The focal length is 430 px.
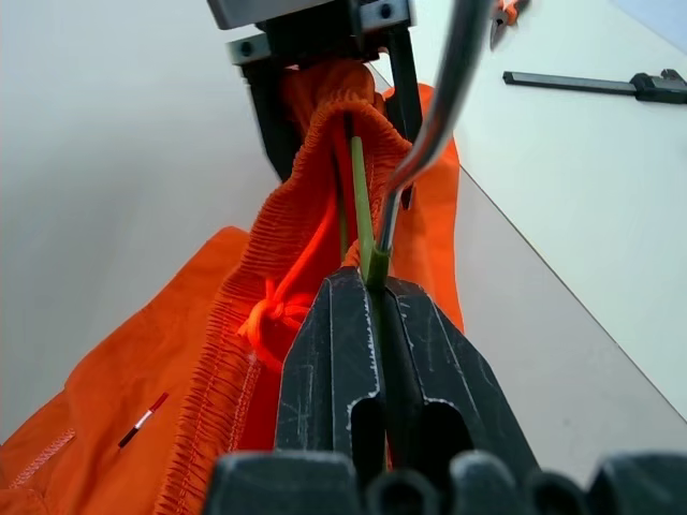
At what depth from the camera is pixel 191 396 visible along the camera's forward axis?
123 millimetres

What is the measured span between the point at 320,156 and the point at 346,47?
68 mm

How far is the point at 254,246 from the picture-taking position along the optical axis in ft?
0.47

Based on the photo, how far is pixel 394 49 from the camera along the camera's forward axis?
0.597ft

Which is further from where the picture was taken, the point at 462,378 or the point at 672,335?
the point at 672,335

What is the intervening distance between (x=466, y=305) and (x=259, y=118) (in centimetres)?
19.3

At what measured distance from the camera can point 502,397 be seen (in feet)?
0.20

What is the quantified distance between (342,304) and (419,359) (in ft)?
0.06

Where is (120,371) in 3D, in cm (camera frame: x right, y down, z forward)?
(-12.9, 6.8, 24.7)

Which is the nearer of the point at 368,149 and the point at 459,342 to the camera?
the point at 459,342

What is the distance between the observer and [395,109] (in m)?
0.19

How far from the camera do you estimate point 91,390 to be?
241mm

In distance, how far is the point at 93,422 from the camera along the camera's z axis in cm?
23.5

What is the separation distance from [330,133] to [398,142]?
23mm

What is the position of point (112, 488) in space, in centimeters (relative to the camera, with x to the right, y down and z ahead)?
(-12.0, 12.1, 21.9)

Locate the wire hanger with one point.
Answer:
[442, 96]

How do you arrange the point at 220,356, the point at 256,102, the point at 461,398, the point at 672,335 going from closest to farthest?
1. the point at 461,398
2. the point at 220,356
3. the point at 256,102
4. the point at 672,335

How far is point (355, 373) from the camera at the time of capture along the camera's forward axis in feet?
0.20
